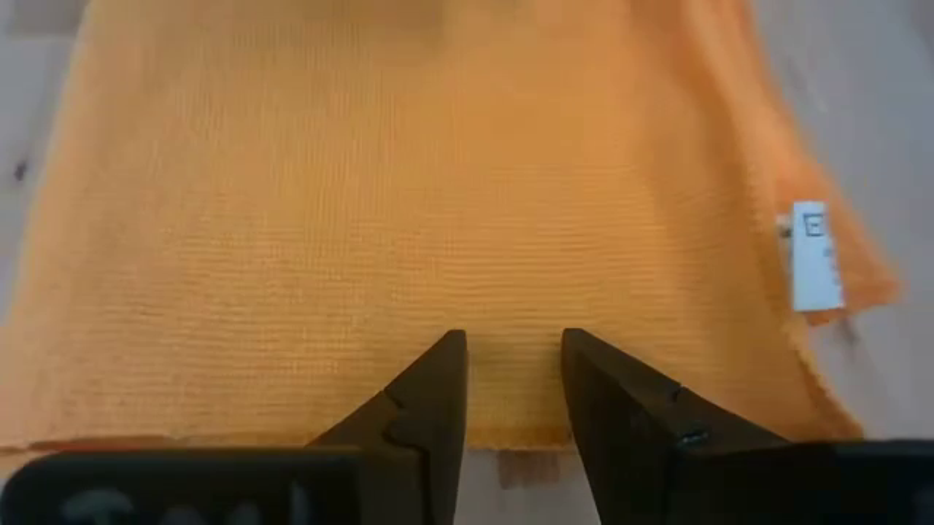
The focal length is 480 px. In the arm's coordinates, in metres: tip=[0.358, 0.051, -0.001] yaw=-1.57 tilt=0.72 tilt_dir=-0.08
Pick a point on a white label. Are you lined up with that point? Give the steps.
White label: at (815, 263)
Going straight down, the gripper lands at: (510, 349)
Offset right in the picture ≈ 0.081 m
Offset up in the picture ≈ 0.024 m
Picture right, in the arm's axes = (cos(yaw), sin(yaw)) = (cos(-1.57), sin(-1.57)) = (0.001, -1.000)
Picture up, in the arm's axes = (-sin(yaw), cos(yaw)) = (1.000, 0.001)
Move = offset right × picture right + offset up × picture up = 0.081 × (0.001, -1.000) + 0.024 × (1.000, 0.001) = (0.024, -0.081) m
New position = tip + move = (0.358, 0.051) + (0.024, -0.081) = (0.382, -0.030) m
Distance to move = √(0.024² + (-0.081)²) = 0.084 m
Lined up (within 0.02 m)? 0.084 ≥ 0.02, so no
